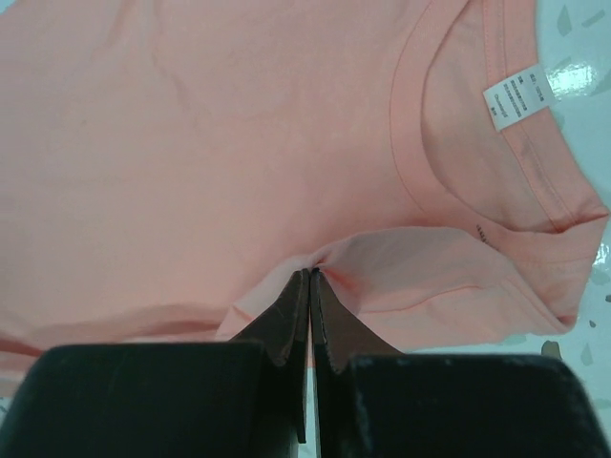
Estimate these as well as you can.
Does the surface at x=459, y=312 appear deeper in the image than the surface at x=213, y=220? Format: JSON
=> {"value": false}
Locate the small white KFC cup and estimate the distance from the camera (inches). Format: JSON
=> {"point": null, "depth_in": null}
The surface at x=241, y=194: less than 25 inches from camera? Format: JSON
=> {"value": true}
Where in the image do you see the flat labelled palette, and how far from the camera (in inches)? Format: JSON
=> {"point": null, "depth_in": null}
